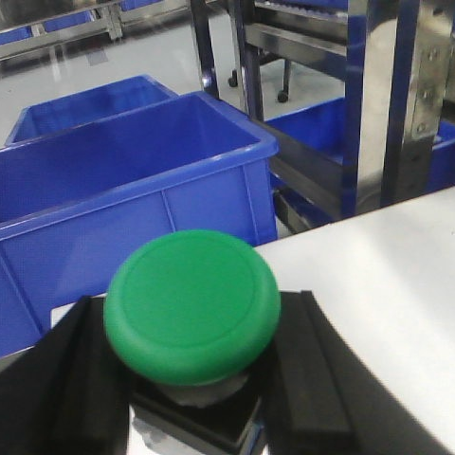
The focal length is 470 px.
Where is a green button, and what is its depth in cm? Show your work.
Position in the image: (192, 307)
Opposite edges: (143, 378), (245, 242)
Size in the image = sqrt((245 - 143)^2 + (378 - 242)^2) = 170 px
Real size: about 3.7 cm
Distance = focal length * real size / size in the image = 470 * 3.7 / 170 = 10.2 cm
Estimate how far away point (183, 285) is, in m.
0.100
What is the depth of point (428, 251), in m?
0.523
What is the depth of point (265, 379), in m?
0.100
